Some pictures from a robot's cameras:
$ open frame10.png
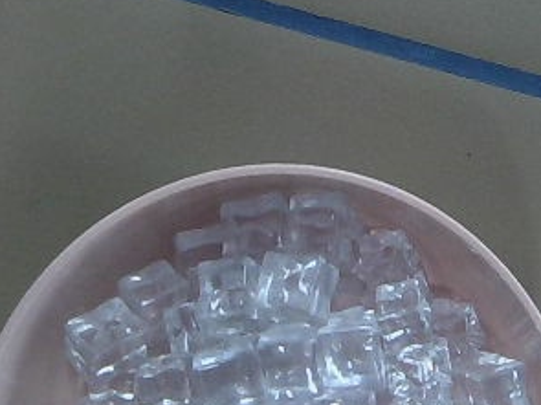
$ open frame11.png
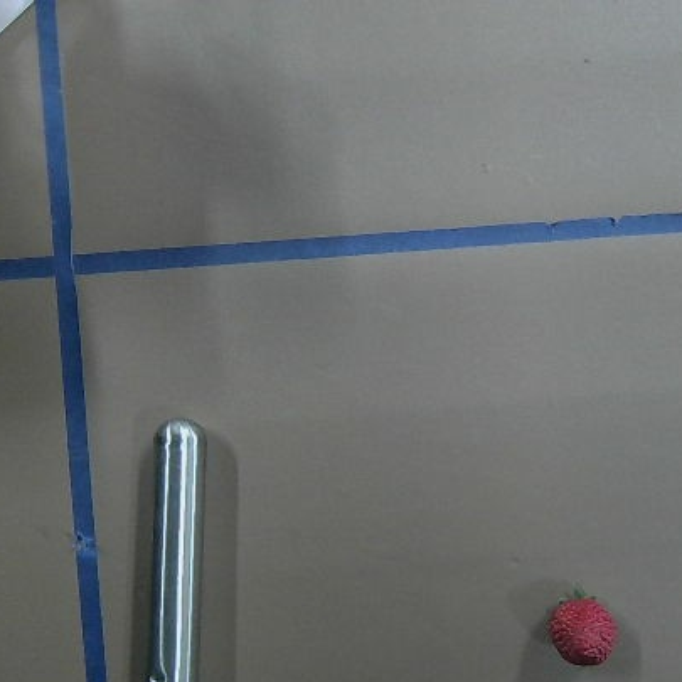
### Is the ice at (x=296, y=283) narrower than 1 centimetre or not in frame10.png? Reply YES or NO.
NO

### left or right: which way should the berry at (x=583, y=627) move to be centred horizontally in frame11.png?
left

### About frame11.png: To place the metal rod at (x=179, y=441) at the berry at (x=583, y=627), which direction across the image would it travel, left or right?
right

